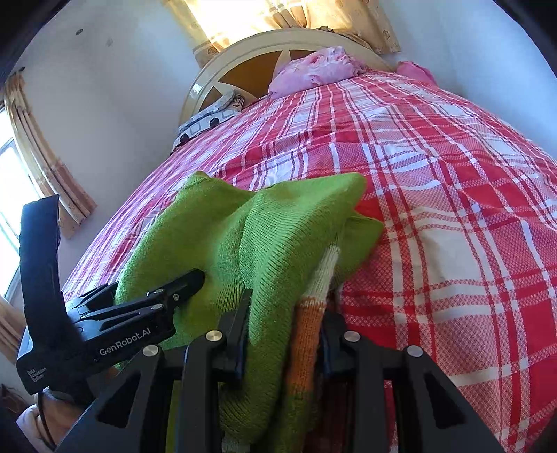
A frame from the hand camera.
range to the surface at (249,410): 0.07 metres
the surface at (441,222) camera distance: 0.12 metres
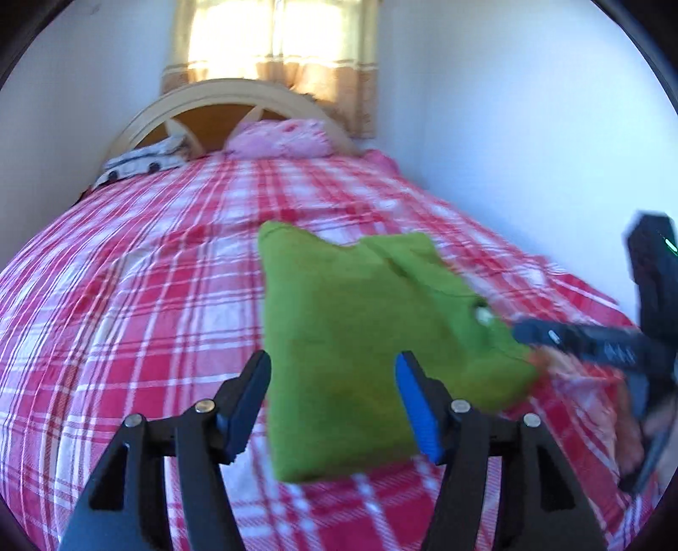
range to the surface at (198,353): 0.21 metres
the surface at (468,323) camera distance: 0.19 metres
